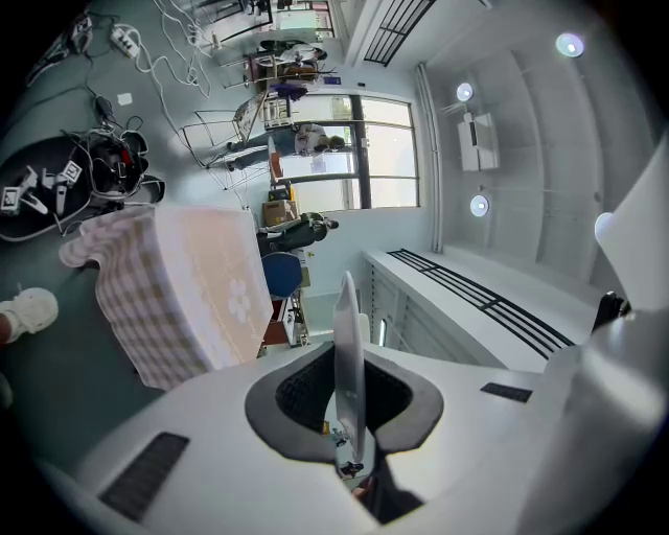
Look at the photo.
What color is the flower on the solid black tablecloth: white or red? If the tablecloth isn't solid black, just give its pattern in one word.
Checkered
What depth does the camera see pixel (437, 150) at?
Estimated at 3.39m.
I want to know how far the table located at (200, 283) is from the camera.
Approximately 0.34m.
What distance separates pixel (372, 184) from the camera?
Approximately 4.15m.
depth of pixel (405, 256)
It's 4.05m away.
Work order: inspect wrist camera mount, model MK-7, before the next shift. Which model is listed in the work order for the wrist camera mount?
The work order lists model MK-7.
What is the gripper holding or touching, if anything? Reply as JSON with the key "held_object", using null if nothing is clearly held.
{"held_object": null}
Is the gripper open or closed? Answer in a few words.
It's hard to tell.
